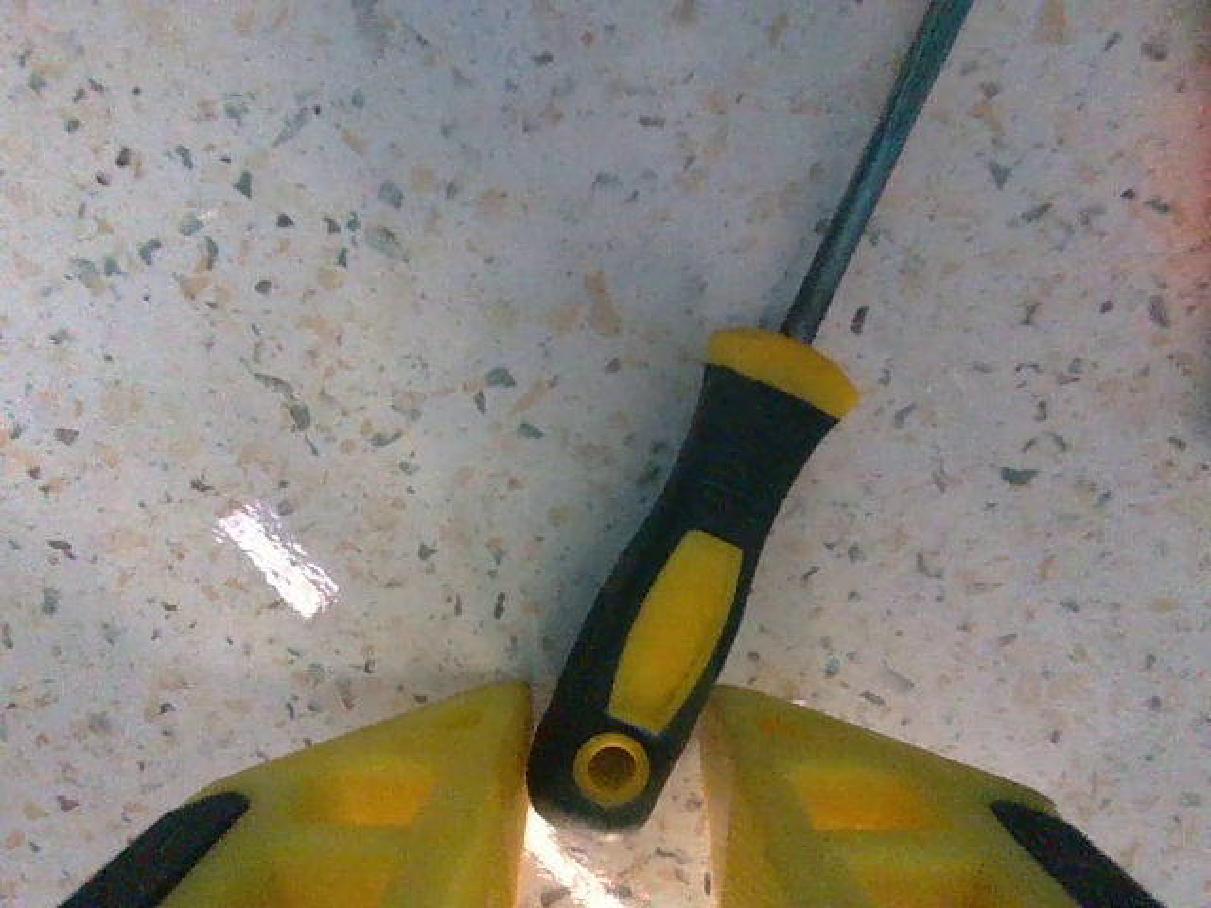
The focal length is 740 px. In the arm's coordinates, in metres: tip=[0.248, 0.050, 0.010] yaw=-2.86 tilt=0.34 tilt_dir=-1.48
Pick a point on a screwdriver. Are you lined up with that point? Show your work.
Screwdriver: at (653, 642)
Where the gripper would land: (615, 723)
Gap right in the picture ≈ 0.003 m
Gap up in the picture ≈ 0.016 m
Picture right, in the arm's axes = (cos(yaw), sin(yaw)) = (cos(-2.86), sin(-2.86)) = (-0.961, -0.278)
Picture up, in the arm's axes = (-sin(yaw), cos(yaw)) = (0.278, -0.961)
Move = gap right × picture right + gap up × picture up = 0.003 × (-0.961, -0.278) + 0.016 × (0.278, -0.961) = (0.002, -0.016) m
Goal = tip + move = (0.248, 0.050) + (0.002, -0.016) = (0.250, 0.034) m
Distance to move = √(0.002² + (-0.016)²) = 0.016 m
Lined up (within 0.02 m)? 0.016 < 0.02, so yes
